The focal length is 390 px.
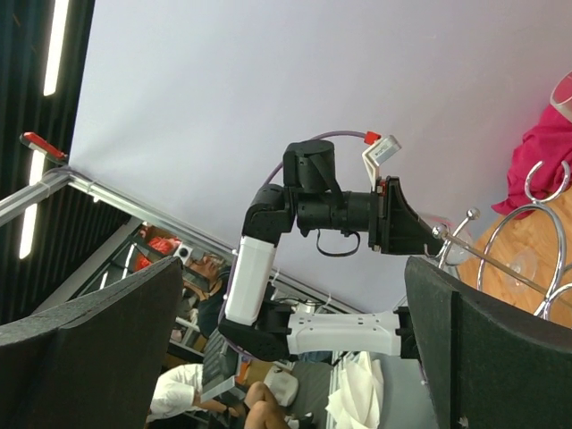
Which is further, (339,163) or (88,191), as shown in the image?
(88,191)

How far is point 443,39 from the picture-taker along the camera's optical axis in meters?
0.697

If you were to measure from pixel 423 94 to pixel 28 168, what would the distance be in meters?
2.982

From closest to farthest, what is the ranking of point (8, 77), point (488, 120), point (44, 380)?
point (44, 380)
point (488, 120)
point (8, 77)

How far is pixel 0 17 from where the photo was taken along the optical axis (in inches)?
80.55

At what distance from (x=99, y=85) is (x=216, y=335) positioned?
26.40 inches

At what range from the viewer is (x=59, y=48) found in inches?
100.29

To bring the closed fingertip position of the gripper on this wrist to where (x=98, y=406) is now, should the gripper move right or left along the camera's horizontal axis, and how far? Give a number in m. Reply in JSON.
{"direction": "left", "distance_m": 0.047}

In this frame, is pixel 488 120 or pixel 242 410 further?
pixel 242 410

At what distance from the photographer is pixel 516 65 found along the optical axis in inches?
27.33

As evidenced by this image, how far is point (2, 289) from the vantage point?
133.22 inches

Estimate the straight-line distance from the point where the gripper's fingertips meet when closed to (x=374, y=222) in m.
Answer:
0.381

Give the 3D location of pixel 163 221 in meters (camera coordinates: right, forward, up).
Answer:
(-0.310, 0.995, -0.017)

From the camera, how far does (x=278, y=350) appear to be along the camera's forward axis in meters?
0.667

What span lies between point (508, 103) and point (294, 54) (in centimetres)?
43.3

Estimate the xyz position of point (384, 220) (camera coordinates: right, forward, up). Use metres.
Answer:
(0.133, 0.511, -0.008)

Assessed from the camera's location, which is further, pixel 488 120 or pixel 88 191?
pixel 88 191

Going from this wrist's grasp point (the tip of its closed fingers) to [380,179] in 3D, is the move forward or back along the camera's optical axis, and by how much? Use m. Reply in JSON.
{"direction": "forward", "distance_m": 0.356}

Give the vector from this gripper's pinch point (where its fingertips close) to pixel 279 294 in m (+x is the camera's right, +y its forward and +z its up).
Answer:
(-0.019, 0.885, -0.195)

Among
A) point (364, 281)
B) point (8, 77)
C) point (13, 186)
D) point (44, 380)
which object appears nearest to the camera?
point (44, 380)

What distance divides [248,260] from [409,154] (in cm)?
43.8

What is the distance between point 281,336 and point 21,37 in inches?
97.01

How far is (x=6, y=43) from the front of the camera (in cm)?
215.3

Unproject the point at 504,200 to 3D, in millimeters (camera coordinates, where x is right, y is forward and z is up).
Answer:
(446, 756, 28)

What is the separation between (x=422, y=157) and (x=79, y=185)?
821mm

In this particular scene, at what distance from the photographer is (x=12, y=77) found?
2.312m

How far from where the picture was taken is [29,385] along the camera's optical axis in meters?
0.071
